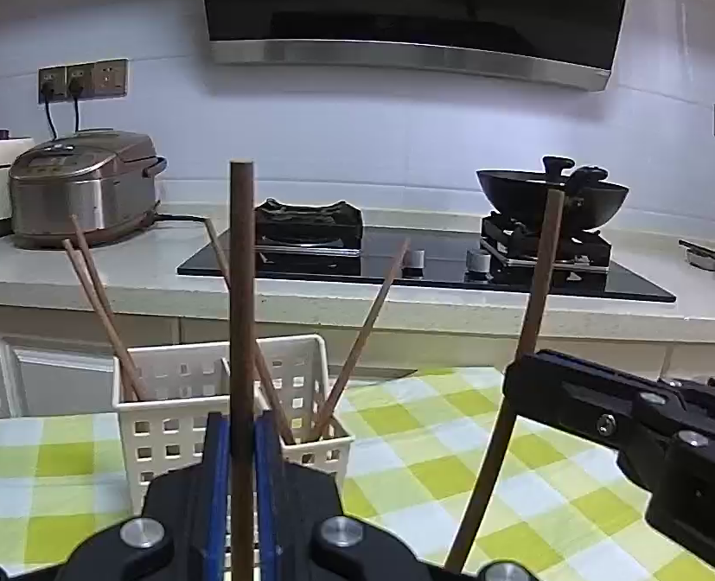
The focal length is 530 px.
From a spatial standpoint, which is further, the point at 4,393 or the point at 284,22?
the point at 284,22

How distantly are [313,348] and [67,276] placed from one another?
1.687 feet

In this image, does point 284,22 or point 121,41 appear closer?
point 284,22

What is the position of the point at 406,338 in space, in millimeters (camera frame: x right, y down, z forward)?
(67, 63, 710)

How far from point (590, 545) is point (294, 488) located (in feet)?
1.305

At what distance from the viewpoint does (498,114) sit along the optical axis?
1.198m

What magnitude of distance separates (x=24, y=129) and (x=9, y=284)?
2.434ft

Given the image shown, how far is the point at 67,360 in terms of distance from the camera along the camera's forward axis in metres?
0.726

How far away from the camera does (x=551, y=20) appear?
0.988 metres

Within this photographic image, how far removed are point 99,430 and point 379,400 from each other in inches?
12.42

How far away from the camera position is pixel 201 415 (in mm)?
288

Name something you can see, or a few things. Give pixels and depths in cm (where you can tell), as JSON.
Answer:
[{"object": "wok", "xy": [538, 184]}, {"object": "brown chopstick", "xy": [242, 335], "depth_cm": 11.7}, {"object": "kitchen counter", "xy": [157, 247]}, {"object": "white perforated utensil basket", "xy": [176, 421], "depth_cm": 28.4}]

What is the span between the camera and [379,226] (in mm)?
1201

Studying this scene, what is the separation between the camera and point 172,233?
3.447ft

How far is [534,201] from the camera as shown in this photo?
88.0 centimetres

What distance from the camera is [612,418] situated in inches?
4.86

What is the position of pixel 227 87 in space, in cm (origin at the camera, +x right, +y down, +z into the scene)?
(-28.9, -47.9, 116.5)

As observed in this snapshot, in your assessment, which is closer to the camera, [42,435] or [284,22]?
[42,435]
